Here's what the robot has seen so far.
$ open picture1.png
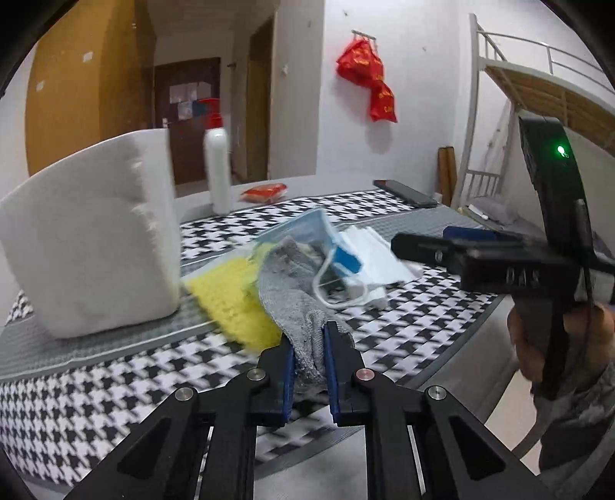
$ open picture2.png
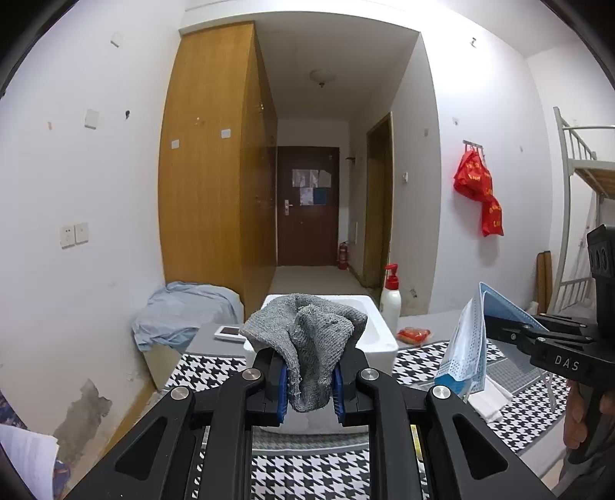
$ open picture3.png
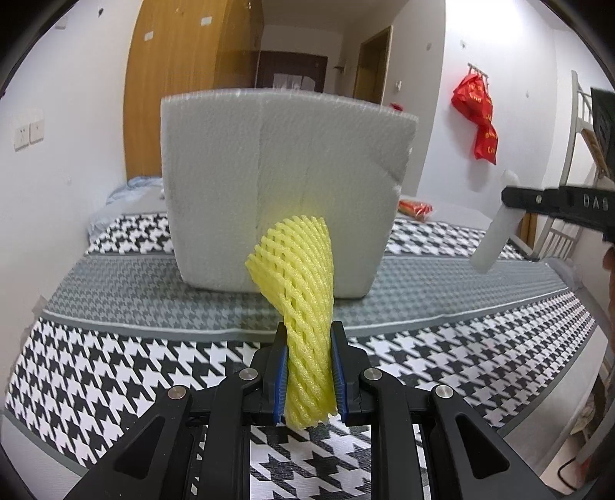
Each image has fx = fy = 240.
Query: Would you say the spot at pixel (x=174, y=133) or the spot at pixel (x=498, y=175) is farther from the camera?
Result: The spot at pixel (x=498, y=175) is the more distant one.
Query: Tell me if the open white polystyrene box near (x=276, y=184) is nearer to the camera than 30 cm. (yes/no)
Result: yes
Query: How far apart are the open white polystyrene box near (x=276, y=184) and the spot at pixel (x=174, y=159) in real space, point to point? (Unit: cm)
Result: Approximately 7.3 cm.
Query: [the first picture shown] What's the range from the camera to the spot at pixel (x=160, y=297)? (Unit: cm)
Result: I'd say 17.2 cm.
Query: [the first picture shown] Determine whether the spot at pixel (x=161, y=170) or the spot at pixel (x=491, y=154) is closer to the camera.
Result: The spot at pixel (x=161, y=170) is nearer the lens.
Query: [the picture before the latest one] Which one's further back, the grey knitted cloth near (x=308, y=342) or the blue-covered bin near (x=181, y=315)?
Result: I think the blue-covered bin.
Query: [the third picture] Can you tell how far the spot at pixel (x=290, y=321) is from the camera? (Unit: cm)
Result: Somewhere near 10.1 cm.
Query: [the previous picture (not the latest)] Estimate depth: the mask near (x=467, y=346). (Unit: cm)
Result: I'd say 12.6 cm.
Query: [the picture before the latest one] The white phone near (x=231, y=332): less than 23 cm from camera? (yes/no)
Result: no
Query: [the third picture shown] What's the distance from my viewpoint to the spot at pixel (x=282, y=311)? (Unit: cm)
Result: I'd say 11.0 cm.
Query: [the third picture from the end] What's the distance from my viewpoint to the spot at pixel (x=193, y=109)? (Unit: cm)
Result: Close to 263.9 cm.
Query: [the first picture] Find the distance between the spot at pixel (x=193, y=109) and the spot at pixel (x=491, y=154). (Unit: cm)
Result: I get 382.2 cm.
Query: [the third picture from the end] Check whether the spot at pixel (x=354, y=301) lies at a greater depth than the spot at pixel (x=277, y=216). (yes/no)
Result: no
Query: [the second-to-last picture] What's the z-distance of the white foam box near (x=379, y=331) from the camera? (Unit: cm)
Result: The camera is 28.4 cm from the white foam box near (x=379, y=331).
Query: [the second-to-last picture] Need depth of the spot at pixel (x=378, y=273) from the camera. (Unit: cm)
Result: The spot at pixel (x=378, y=273) sits about 299.5 cm away.
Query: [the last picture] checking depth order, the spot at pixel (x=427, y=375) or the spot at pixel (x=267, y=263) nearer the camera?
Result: The spot at pixel (x=267, y=263) is nearer the lens.
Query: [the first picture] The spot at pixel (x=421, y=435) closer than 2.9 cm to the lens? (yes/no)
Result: no
